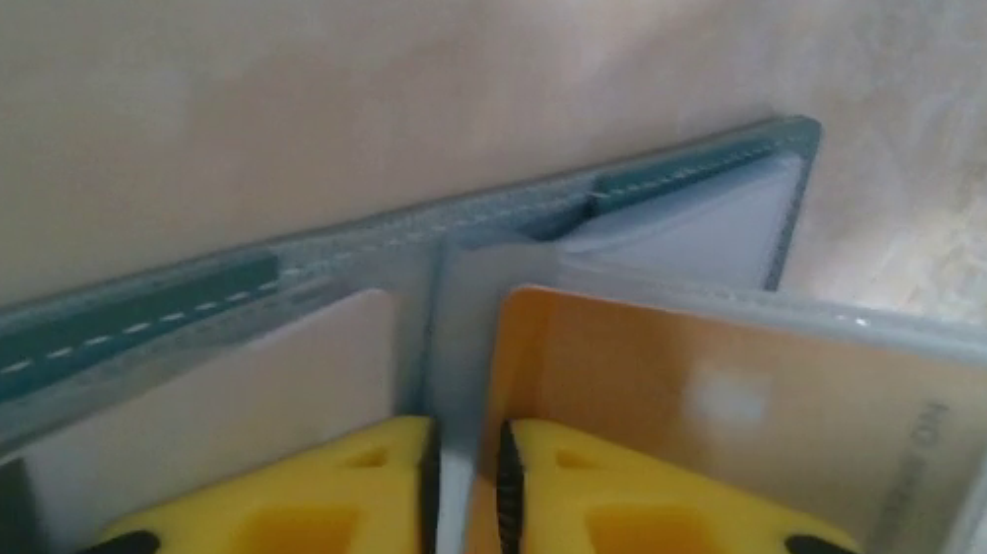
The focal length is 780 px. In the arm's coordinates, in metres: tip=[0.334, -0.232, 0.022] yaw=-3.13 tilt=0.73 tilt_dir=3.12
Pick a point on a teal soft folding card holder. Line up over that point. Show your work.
Teal soft folding card holder: pixel (142, 324)
Spot straight below the gripper: (470, 455)
Error right in the image ≈ -0.032 m
Error up in the image ≈ 0.031 m
Image right, in the arm's axes = (cos(yaw), sin(yaw)) = (cos(-3.13), sin(-3.13)) = (-1.000, -0.012)
Image up, in the arm's axes = (-sin(yaw), cos(yaw)) = (0.012, -1.000)
Move = error right * image right + error up * image up = -0.032 * (-1.000, -0.012) + 0.031 * (0.012, -1.000) = (0.032, -0.031) m
Target = tip + move = (0.334, -0.232) + (0.032, -0.031) = (0.366, -0.263) m
Distance to move = sqrt(0.032^2 + (-0.031)^2) = 0.045 m
Lined up already (within 0.02 m)? 0.045 >= 0.02, so no
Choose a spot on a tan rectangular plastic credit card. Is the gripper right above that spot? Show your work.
Tan rectangular plastic credit card: pixel (773, 413)
Spot straight below the gripper: (470, 455)
Error right in the image ≈ 0.017 m
Error up in the image ≈ 0.015 m
Image right, in the arm's axes = (cos(yaw), sin(yaw)) = (cos(-3.13), sin(-3.13)) = (-1.000, -0.012)
Image up, in the arm's axes = (-sin(yaw), cos(yaw)) = (0.012, -1.000)
Move = error right * image right + error up * image up = 0.017 * (-1.000, -0.012) + 0.015 * (0.012, -1.000) = (-0.017, -0.015) m
Target = tip + move = (0.334, -0.232) + (-0.017, -0.015) = (0.317, -0.247) m
Distance to move = sqrt((-0.017)^2 + (-0.015)^2) = 0.023 m
Lined up (within 0.02 m)? 0.023 >= 0.02, so no
